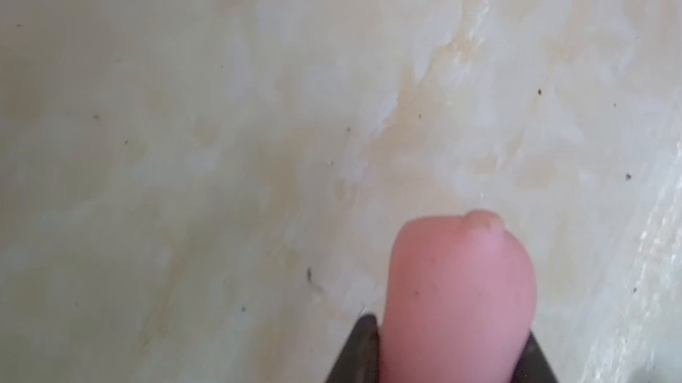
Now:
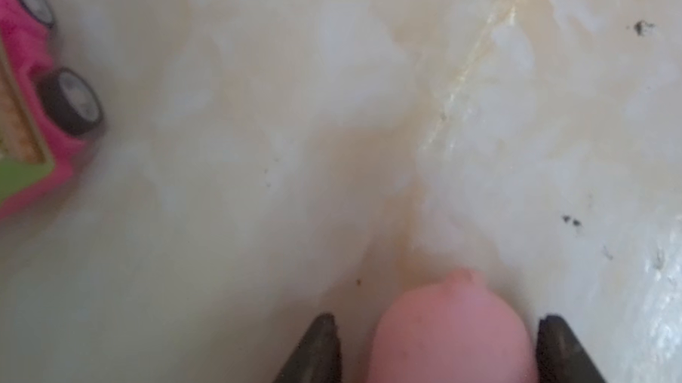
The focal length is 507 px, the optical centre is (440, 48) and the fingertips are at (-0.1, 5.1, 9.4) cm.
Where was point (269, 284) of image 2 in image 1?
[390, 1]
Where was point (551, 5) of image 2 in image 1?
out of view
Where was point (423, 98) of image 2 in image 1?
out of view
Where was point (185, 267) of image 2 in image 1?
out of view
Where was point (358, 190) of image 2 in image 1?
out of view
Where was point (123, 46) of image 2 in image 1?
out of view
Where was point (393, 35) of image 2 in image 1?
out of view
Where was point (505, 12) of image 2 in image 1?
out of view
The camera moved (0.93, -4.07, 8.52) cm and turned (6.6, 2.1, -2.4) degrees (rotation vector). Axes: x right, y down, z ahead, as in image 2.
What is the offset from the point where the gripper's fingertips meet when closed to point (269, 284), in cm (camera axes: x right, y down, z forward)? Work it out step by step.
Match in image 1: (390, 1)
Lens distortion: small, but non-square pixels can throw off triangulation
Depth ≈ 10.1 cm
Right of the camera ≈ -3.4 cm
Down from the camera ≈ 4.4 cm
From the fingertips = (right, down, depth) − fingertips = (-3.4, 4.4, 10.1) − (-0.1, 5.1, 9.4) = (-3.3, -0.7, 0.7) cm
Would the fingertips close on that exact spot? maybe
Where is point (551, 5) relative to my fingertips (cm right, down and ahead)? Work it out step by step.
Match in image 1: out of view, so can't triangulate
Depth ≈ 12.0 cm
Right of the camera = (x − centre x) × depth / focal length = (551 − 440) × 12.0 / 507 = 2.6 cm
Down from the camera = (y − centre y) × depth / focal length = (5 − 48) × 12.0 / 507 = -1.0 cm
From the fingertips = (right, down, depth) − fingertips = (2.6, -1.0, 12.0) − (-0.1, 5.1, 9.4) = (2.7, -6.1, 2.6) cm
Would the fingertips close on that exact spot? no
